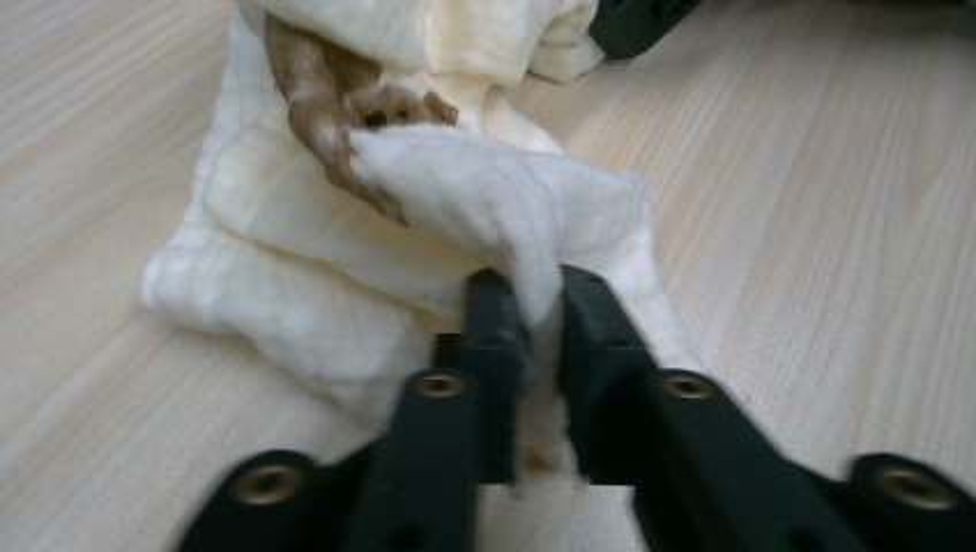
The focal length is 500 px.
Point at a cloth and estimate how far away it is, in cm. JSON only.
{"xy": [286, 270], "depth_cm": 10.1}
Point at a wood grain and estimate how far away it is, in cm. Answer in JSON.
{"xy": [788, 118], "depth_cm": 17.1}
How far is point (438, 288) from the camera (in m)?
0.09
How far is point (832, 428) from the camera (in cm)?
12.5
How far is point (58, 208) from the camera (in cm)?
12.8
